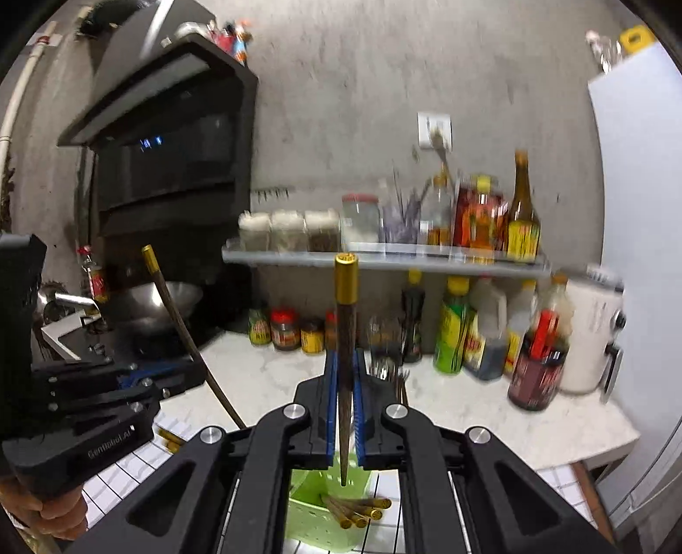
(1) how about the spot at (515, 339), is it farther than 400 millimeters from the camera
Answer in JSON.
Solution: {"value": true}
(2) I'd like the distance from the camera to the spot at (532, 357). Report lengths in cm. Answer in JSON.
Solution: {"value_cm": 42.6}
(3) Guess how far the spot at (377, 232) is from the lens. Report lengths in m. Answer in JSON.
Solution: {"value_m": 0.611}
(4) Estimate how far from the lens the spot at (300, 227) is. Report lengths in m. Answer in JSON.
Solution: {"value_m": 0.642}
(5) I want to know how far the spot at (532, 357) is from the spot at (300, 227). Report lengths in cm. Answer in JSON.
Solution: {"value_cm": 60.1}
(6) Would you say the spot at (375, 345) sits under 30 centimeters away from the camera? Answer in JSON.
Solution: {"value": false}
